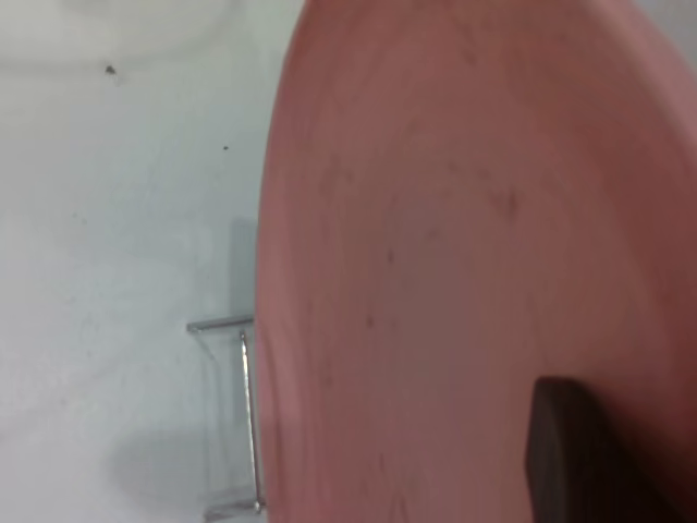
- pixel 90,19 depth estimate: 13.7 inches.
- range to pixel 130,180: 13.3 inches.
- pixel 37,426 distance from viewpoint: 11.8 inches.
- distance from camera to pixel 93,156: 13.1 inches.
